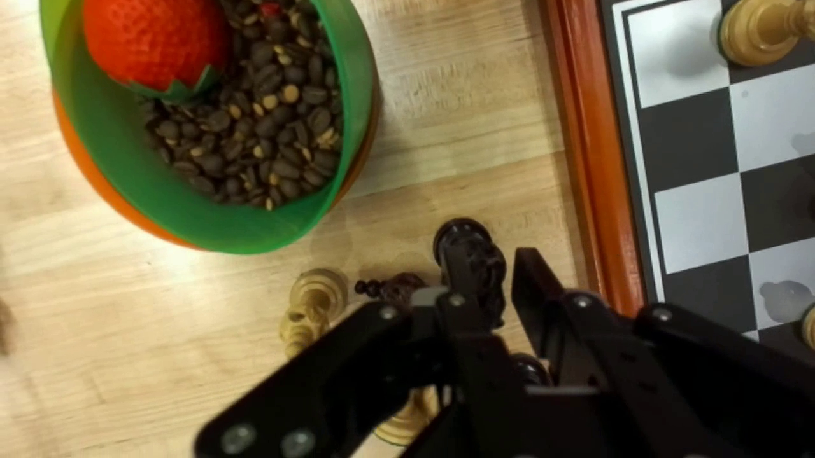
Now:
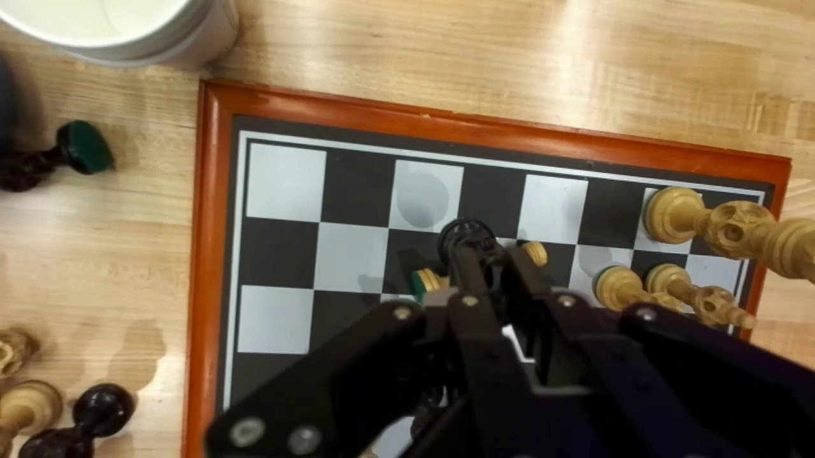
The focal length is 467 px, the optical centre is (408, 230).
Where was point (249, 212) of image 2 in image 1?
[644, 101]
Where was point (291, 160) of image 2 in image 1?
[679, 19]
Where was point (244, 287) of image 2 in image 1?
[658, 195]
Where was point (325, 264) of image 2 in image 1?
[745, 137]
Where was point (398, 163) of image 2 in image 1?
out of view
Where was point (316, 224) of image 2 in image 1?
[725, 89]
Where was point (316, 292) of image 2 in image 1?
[742, 176]
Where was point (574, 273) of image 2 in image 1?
out of view
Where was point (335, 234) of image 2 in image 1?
[751, 93]
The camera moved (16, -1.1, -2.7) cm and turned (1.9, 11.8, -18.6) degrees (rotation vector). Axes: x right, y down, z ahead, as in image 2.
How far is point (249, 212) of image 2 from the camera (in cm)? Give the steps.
In image 1: (644, 101)
Lens distortion: small
With the camera's turn undone = (644, 101) rotated by (-1.9, -11.8, 18.6) degrees = (557, 187)
Parallax in x = 557 - 249 = 308 px
Pixels from centre = 557 - 408 = 149 px
Depth = (focal length × move right - pixels from centre × move ahead) / parallax = (467 × 16 - 149 × (-2.7)) / 308 = (7472 - (-402.3)) / 308 = 7874.3 / 308 = 25.6 cm
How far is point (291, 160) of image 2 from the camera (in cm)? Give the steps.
In image 1: (679, 19)
Lens distortion: small
With the camera's turn undone = (679, 19) rotated by (-1.9, -11.8, 18.6) degrees = (605, 129)
Parallax in x = 605 - 291 = 314 px
Pixels from centre = 605 - 408 = 197 px
Depth = (focal length × move right - pixels from centre × move ahead) / parallax = (467 × 16 - 197 × (-2.7)) / 314 = (7472 - (-531.9)) / 314 = 8003.9 / 314 = 25.5 cm
